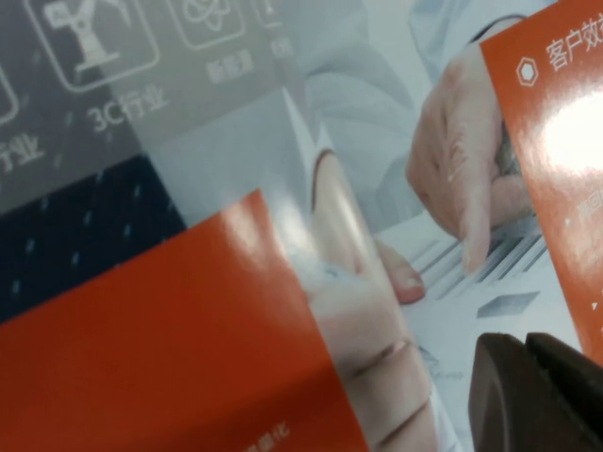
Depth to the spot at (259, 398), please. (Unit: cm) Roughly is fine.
10 centimetres
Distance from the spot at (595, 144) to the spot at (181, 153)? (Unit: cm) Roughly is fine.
14 centimetres
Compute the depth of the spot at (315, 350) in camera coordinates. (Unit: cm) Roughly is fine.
11 centimetres
